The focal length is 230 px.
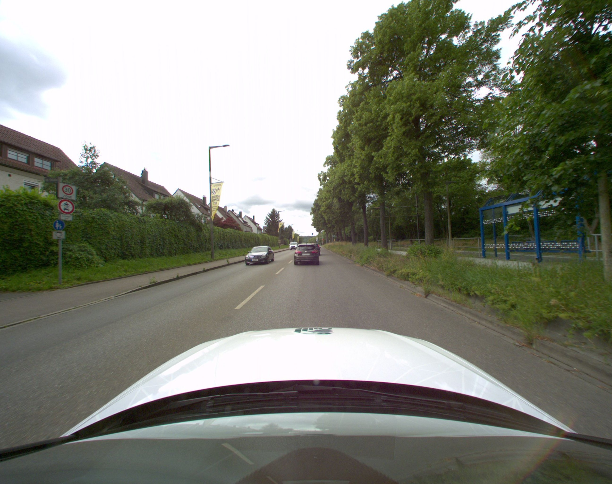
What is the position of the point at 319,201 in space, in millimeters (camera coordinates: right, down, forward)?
(1398, -5653, 33563)

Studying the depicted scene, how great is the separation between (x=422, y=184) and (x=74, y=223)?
16779 mm

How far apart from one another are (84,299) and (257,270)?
24.2 feet

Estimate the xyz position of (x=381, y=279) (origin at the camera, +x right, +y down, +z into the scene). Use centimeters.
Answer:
(284, 155, 915)

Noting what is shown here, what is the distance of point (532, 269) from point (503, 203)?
14.4 feet

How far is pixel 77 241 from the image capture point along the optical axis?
11.6 meters

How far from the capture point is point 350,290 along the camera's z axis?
7.40m

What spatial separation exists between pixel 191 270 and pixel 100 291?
6039 mm

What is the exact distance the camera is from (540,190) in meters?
3.98

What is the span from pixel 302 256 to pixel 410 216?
33.1 metres

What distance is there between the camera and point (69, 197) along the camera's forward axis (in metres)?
9.23

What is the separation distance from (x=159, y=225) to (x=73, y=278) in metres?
8.21

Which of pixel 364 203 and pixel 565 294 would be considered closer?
pixel 565 294

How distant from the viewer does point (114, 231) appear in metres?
13.3

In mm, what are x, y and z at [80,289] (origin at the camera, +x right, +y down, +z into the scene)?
(-8638, 1822, 8600)

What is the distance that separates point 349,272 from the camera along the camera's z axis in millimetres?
11573

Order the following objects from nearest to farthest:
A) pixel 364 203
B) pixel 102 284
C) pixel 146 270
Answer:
pixel 102 284 < pixel 146 270 < pixel 364 203

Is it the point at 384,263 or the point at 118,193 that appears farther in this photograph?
the point at 118,193

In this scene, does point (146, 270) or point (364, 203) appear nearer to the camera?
point (146, 270)

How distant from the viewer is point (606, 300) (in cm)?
281

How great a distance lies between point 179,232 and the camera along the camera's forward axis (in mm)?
19628

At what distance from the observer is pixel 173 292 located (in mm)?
8169

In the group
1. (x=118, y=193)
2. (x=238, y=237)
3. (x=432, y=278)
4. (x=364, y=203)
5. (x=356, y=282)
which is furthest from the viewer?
(x=238, y=237)
